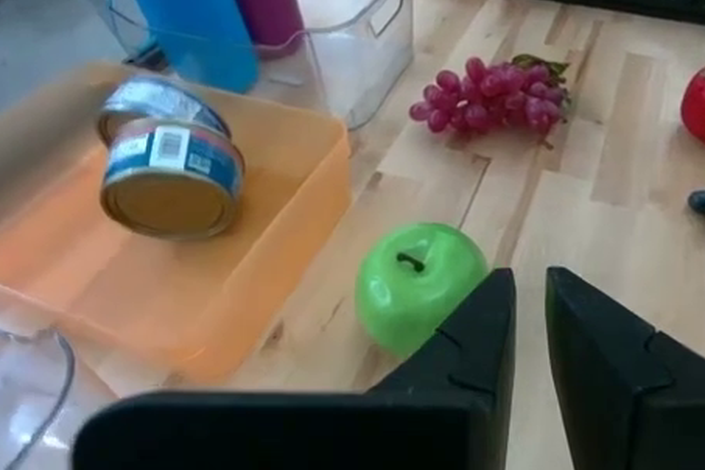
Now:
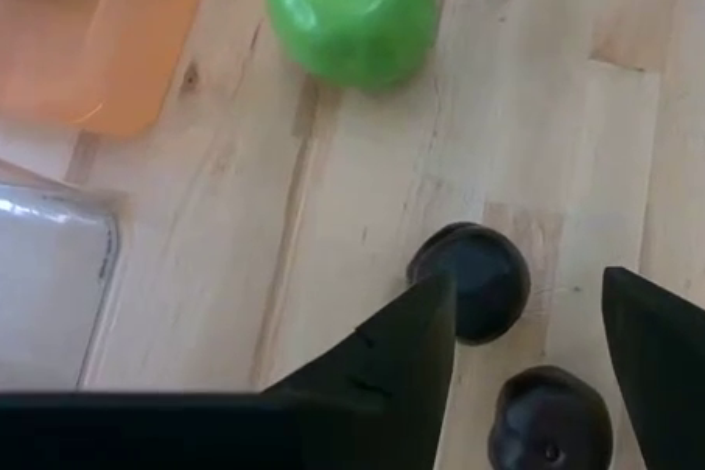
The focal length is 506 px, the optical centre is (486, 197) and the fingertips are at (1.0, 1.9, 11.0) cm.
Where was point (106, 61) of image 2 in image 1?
[221, 316]
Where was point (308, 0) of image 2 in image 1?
[388, 284]
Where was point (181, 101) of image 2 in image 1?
[262, 355]
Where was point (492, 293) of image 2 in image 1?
out of view
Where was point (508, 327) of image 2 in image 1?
out of view
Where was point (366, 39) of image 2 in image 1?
[426, 320]
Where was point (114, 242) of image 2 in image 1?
out of view
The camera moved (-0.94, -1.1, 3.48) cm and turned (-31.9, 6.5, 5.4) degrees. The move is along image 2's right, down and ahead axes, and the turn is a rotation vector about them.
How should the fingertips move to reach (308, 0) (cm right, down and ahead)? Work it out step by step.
Match in image 1: (388, 284)
Lens distortion: small
Corrected for the turn = (388, 284) rotated by (31.9, -6.5, -5.4) degrees = (313, 3)
Disparity in x = 313 - 308 = 5 px, too small to triangulate
Depth ≈ 21.3 cm
Right of the camera = (x - centre x) * depth / focal length = (308 - 486) * 21.3 / 506 = -7.5 cm
Down from the camera = (y - centre y) * depth / focal length = (0 - 197) * 21.3 / 506 = -8.3 cm
Offset = (right, down, depth) - fingertips = (-7.5, -8.3, 21.3) - (1.0, 1.9, 11.0) = (-8.5, -10.2, 10.3) cm
Would closing now pinch that exact spot? no
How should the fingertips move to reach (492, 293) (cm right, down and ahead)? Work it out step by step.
Match in image 1: out of view, so can't triangulate
Depth ≈ 21.6 cm
Right of the camera = (x - centre x) * depth / focal length = (492 - 486) * 21.6 / 506 = 0.3 cm
Down from the camera = (y - centre y) * depth / focal length = (293 - 197) * 21.6 / 506 = 4.1 cm
Offset = (right, down, depth) - fingertips = (0.3, 4.1, 21.6) - (1.0, 1.9, 11.0) = (-0.7, 2.2, 10.6) cm
Would closing now pinch that exact spot? no
